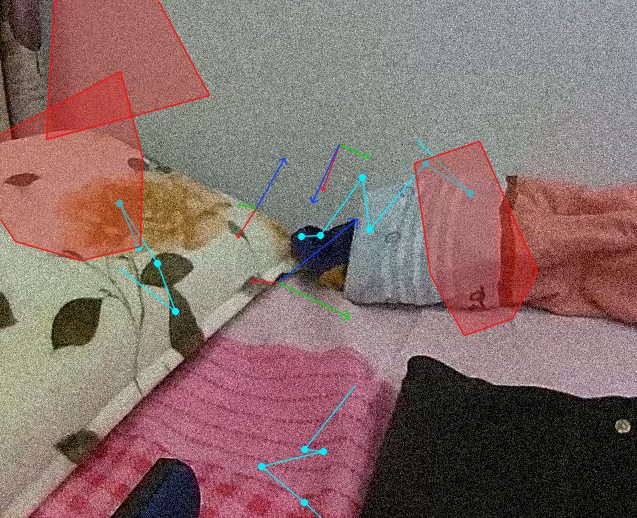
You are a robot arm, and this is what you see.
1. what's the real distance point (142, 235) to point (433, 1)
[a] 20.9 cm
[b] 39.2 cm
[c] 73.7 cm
b
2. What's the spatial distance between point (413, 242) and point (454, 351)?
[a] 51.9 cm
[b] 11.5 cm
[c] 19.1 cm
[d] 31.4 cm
b
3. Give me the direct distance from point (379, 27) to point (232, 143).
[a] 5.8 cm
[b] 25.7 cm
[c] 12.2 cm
b
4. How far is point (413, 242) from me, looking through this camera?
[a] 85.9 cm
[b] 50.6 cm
b
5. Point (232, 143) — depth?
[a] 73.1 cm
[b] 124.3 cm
a
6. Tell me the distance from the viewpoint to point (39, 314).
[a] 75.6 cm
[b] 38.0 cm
b
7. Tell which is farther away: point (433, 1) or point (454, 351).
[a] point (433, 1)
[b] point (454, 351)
a
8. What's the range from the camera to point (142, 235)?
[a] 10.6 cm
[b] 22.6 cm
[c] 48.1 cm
c
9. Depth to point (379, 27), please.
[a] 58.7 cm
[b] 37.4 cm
a
